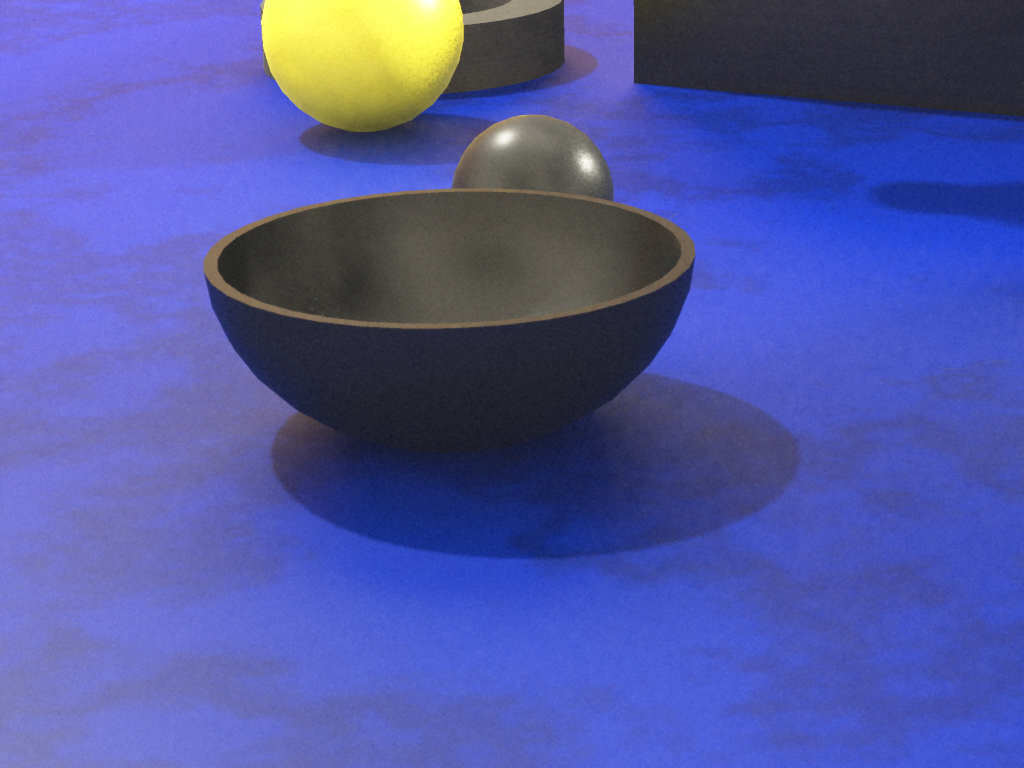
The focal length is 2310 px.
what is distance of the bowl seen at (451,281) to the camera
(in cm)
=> 55.0 centimeters
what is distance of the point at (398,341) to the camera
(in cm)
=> 45.5 centimeters
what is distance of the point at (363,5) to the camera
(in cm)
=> 73.3 centimeters
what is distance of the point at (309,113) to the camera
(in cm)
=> 76.0 centimeters
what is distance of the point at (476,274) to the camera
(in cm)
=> 55.1 centimeters
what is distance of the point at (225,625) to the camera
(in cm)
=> 41.6 centimeters
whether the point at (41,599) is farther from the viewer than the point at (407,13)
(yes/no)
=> no
